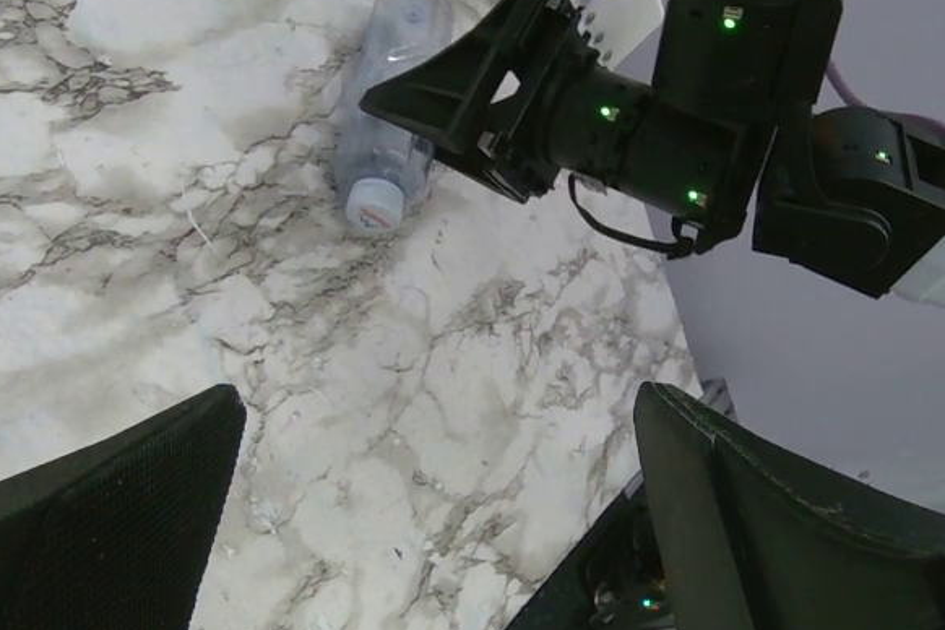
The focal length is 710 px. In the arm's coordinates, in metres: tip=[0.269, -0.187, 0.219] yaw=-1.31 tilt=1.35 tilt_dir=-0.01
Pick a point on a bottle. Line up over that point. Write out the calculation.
Bottle: at (380, 166)
Going straight down, the gripper lands at: (44, 476)
Error right in the image ≈ 0.139 m
Error up in the image ≈ 0.191 m
Image right, in the arm's axes = (cos(yaw), sin(yaw)) = (cos(-1.31), sin(-1.31)) = (0.258, -0.966)
Image up, in the arm's axes = (-sin(yaw), cos(yaw)) = (0.966, 0.258)
Move = error right × image right + error up × image up = 0.139 × (0.258, -0.966) + 0.191 × (0.966, 0.258) = (0.220, -0.085) m
Target = tip + move = (0.269, -0.187) + (0.220, -0.085) = (0.489, -0.272) m
Distance to move = √(0.220² + (-0.085)²) = 0.236 m
Already lined up (within 0.02 m)? 0.236 ≥ 0.02, so no
